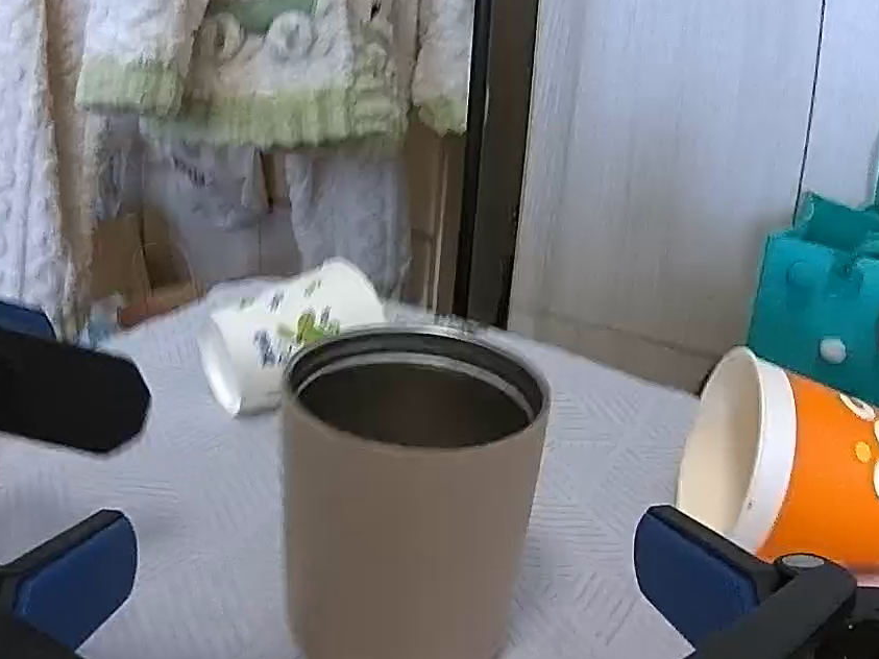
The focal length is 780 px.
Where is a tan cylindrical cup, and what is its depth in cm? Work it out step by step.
Location: (387, 566)
Endpoints: (285, 513), (530, 513)
Size in pixels = 530 - 285 = 245 px
Real size: about 6.8 cm
Distance from the camera = focal length * real size / size in pixels = 780 * 6.8 / 245 = 21.6 cm
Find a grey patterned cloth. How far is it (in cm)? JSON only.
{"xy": [202, 641], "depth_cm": 24.5}
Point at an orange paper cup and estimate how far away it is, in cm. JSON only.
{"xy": [787, 467], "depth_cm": 25.5}
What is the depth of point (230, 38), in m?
0.72
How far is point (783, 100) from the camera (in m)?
0.78
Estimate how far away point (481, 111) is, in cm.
78.8
